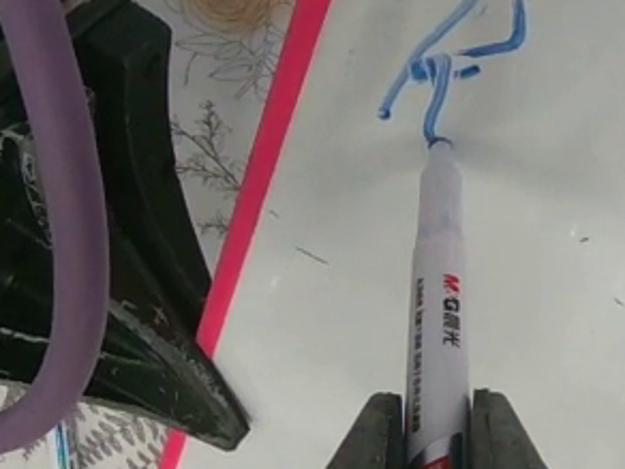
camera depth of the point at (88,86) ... 226mm
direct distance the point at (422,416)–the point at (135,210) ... 136mm
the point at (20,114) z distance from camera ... 206mm
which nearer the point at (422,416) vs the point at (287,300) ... the point at (422,416)
